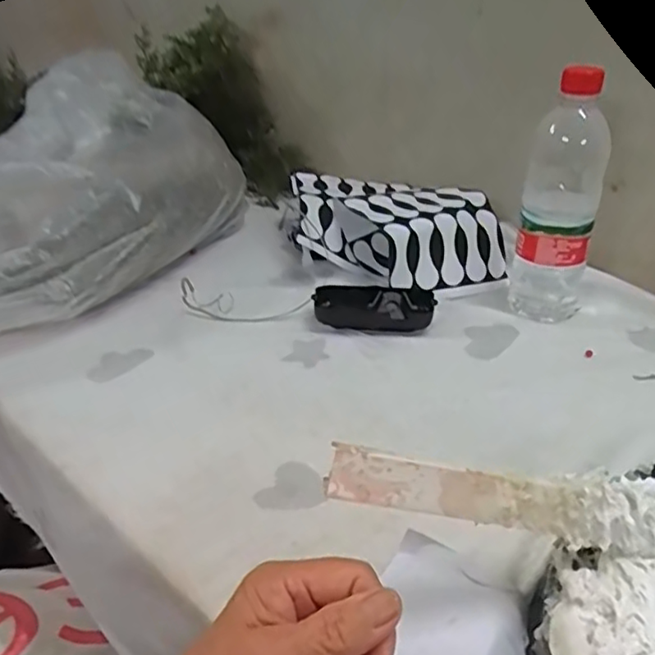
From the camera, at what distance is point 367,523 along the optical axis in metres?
0.388

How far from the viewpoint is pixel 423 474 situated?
29.7 centimetres

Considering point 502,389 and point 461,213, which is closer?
point 502,389

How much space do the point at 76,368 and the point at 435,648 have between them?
1.167 ft

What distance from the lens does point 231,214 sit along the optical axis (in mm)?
756

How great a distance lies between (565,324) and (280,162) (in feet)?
1.590

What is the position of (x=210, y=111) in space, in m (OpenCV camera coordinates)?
(-0.185, -0.342, 0.996)

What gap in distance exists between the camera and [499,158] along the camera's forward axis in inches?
28.24

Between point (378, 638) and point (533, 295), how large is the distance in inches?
16.70

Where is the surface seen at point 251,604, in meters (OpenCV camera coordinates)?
(-0.033, 0.119, 0.269)

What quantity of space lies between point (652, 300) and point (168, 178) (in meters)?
0.496

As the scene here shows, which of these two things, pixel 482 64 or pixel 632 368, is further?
pixel 482 64

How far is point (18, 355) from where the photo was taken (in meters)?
0.538

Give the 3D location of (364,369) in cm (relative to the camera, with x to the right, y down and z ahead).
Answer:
(3.1, 3.5, 52.7)

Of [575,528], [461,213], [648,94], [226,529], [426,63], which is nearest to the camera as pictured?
[575,528]

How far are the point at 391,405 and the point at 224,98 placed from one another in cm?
70.4

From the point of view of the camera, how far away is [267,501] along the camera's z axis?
0.409m

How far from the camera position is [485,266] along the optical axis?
653 mm

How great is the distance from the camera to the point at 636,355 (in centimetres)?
54.3

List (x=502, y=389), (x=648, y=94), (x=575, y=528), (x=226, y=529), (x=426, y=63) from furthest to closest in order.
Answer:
(x=426, y=63)
(x=648, y=94)
(x=502, y=389)
(x=226, y=529)
(x=575, y=528)

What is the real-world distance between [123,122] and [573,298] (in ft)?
1.813

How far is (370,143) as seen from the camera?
0.879m

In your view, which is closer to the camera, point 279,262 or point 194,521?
point 194,521
